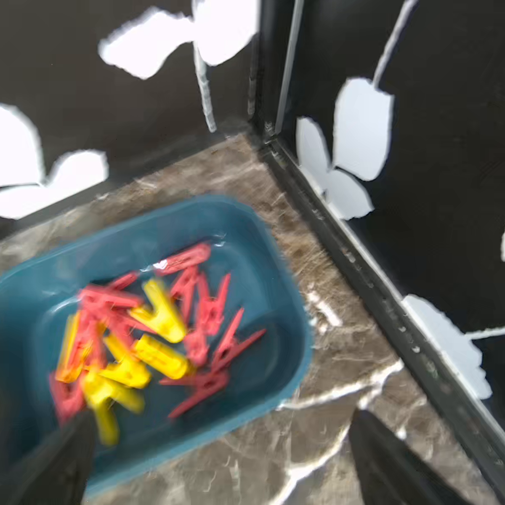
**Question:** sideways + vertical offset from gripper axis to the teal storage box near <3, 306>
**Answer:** 18.4cm left, 5.2cm down

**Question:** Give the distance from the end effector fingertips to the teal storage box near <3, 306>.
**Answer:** 23.3cm

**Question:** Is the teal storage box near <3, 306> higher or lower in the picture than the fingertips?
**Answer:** higher

